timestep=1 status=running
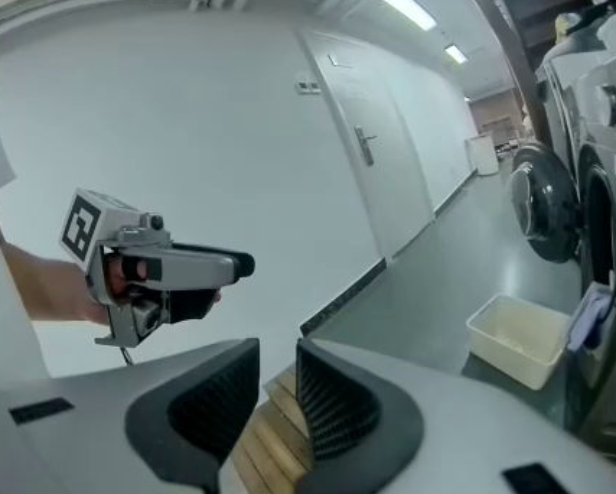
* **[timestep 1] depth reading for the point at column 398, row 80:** 2.2 m
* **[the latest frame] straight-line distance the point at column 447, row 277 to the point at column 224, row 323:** 1.4 m
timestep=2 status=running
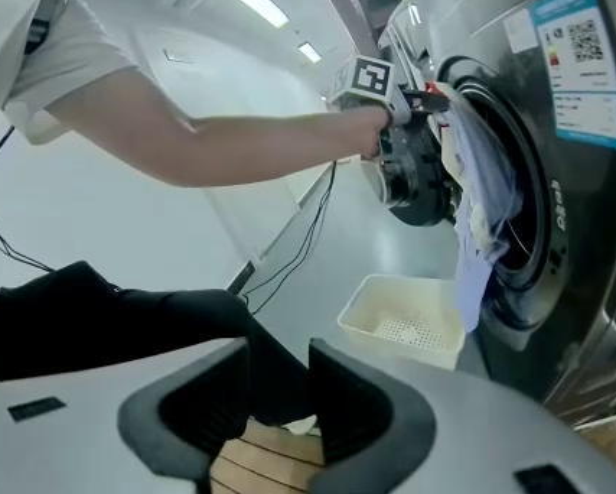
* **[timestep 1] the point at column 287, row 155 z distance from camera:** 1.3 m
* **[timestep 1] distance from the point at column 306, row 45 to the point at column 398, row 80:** 1.5 m
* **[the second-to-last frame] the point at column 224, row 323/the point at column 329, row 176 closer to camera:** the point at column 224, row 323
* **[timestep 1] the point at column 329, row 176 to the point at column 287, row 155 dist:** 0.3 m
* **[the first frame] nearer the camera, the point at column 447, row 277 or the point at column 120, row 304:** the point at column 120, row 304
